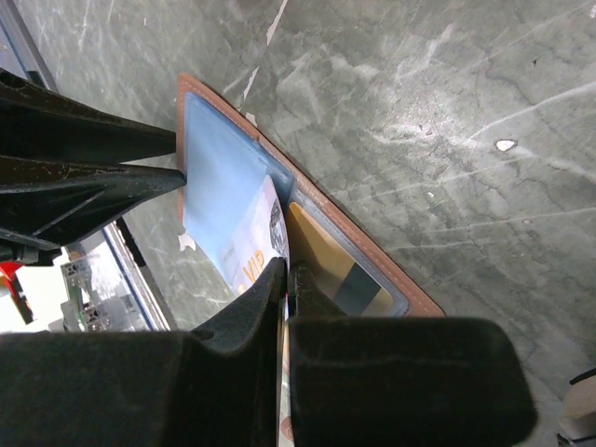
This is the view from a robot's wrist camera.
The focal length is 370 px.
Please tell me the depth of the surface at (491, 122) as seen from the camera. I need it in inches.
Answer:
3.5 in
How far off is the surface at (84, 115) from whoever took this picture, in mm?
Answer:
180 mm
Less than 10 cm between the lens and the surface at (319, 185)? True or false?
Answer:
false
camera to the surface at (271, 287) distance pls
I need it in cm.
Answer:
10.9 cm
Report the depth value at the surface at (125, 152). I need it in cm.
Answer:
20.9 cm
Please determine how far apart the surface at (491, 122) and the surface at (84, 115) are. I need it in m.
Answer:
0.183 m
